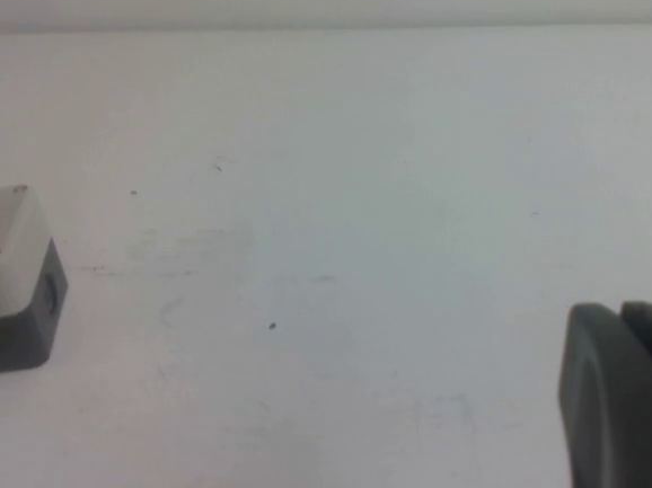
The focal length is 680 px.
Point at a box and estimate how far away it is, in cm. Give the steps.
Position in the image: (25, 285)
Edges: (33, 193), (33, 367)
Size in pixels = 367 − 193 = 174 px
Physical size ≈ 8.5 cm
Distance from the camera = focal length × physical size / size in pixels = 680 × 8.5 / 174 = 33.2 cm
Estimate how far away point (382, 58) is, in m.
0.649
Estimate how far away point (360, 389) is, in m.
0.308
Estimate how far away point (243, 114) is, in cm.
55.3
